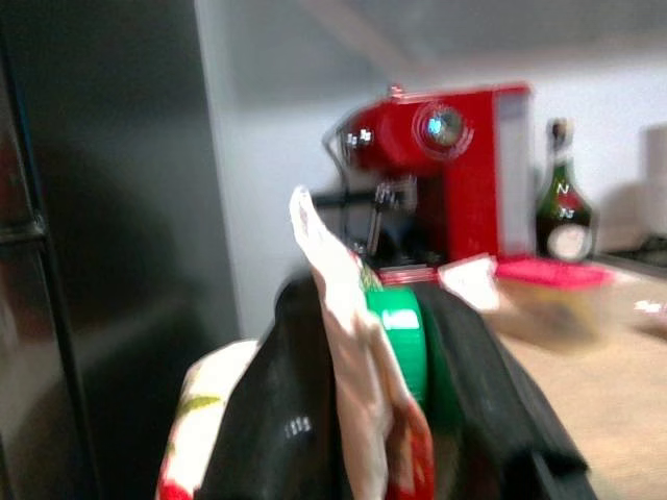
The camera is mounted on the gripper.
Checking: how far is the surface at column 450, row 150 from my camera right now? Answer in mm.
558
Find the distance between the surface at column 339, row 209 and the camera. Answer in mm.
658
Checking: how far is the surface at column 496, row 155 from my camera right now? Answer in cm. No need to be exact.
56
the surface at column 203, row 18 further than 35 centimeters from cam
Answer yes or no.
yes
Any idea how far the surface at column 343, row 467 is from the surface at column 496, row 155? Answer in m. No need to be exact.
0.57
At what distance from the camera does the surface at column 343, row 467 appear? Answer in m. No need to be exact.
0.06
